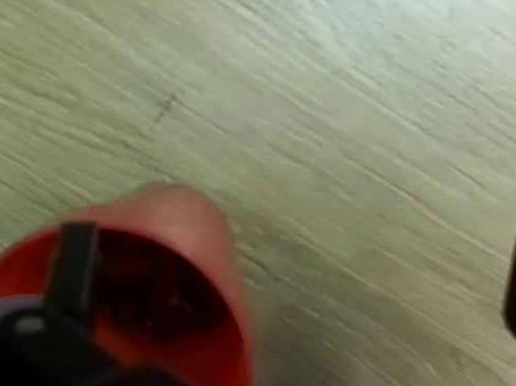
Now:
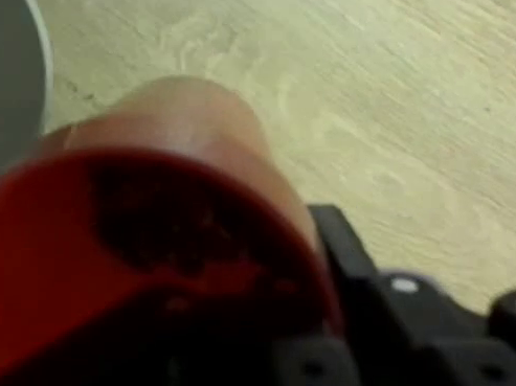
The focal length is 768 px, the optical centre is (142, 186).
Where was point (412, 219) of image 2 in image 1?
out of view
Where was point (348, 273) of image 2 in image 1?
on the gripper
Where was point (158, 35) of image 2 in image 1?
out of view
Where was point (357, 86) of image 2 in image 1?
hidden
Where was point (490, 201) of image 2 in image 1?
out of view
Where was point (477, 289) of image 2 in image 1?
out of view
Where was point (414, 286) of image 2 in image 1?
on the gripper
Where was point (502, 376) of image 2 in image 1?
on the gripper
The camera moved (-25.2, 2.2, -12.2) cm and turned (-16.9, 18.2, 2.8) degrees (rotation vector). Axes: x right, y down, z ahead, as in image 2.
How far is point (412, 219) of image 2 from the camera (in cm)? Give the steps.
In image 1: out of view, so can't triangulate
Estimated depth ≈ 43.5 cm
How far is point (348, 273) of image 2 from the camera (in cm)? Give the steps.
In image 1: it moves with the camera, so can't triangulate
Estimated depth ≈ 13.7 cm
